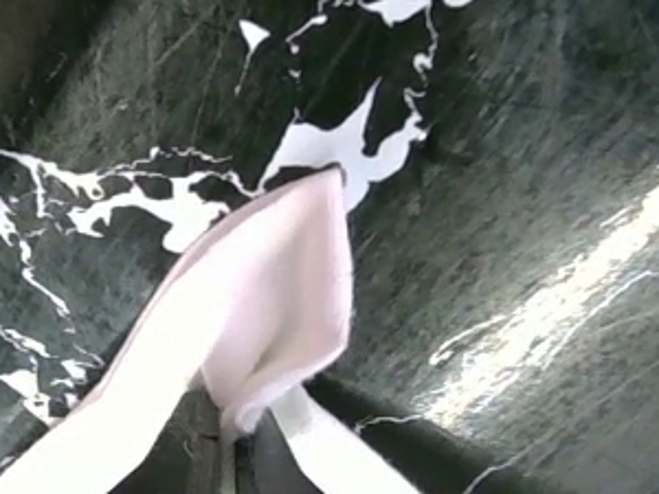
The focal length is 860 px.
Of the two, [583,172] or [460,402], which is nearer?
[583,172]

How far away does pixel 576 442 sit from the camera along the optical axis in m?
0.154

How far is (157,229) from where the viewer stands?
131 millimetres

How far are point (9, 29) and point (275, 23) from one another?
0.118ft

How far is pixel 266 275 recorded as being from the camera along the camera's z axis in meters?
0.133

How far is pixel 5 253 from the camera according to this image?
0.133 meters

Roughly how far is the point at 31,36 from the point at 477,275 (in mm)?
74

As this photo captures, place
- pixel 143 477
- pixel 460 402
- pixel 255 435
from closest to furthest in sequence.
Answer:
pixel 143 477
pixel 255 435
pixel 460 402

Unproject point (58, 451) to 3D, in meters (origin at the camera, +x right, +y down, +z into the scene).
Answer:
(-0.048, 0.036, 0.147)

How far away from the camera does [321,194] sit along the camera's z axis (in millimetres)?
127

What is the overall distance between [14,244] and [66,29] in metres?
0.036

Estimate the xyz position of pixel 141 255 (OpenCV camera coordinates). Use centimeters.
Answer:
(-3.0, 0.1, 13.3)

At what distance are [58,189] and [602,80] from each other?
79 mm

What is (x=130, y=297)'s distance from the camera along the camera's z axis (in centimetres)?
13.7

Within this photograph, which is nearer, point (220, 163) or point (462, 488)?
point (220, 163)

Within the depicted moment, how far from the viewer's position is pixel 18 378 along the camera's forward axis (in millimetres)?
146

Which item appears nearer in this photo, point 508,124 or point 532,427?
point 508,124

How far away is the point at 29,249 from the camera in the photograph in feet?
0.434

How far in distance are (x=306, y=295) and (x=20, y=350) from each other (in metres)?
0.051

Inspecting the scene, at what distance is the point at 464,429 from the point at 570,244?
1.56 inches

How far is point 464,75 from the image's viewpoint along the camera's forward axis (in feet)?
0.392

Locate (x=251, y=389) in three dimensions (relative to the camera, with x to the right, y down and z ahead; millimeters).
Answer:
(-13, 23, 138)

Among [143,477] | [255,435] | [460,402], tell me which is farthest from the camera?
[460,402]
